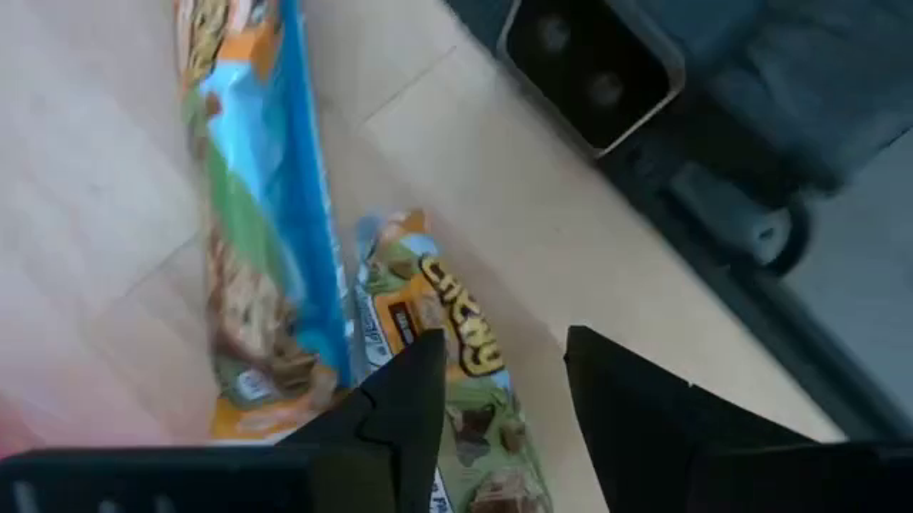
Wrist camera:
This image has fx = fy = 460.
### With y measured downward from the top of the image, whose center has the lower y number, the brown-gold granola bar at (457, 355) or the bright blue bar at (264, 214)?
the bright blue bar

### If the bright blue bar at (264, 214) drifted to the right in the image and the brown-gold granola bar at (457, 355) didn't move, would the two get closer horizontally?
yes

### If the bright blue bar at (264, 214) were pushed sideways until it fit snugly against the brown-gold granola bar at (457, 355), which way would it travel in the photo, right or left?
right

